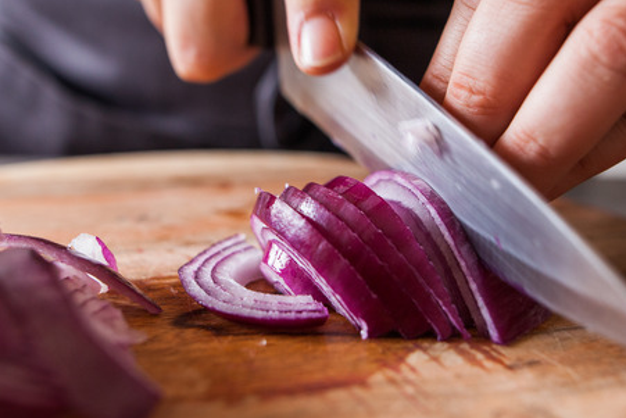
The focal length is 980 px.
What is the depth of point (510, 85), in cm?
28.6
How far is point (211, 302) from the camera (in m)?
0.31
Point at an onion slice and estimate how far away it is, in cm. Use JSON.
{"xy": [461, 253], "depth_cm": 30.6}
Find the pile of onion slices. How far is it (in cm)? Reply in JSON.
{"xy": [360, 265], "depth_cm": 29.9}
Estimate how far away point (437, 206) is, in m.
0.31
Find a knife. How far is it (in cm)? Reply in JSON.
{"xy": [462, 181], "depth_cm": 30.1}
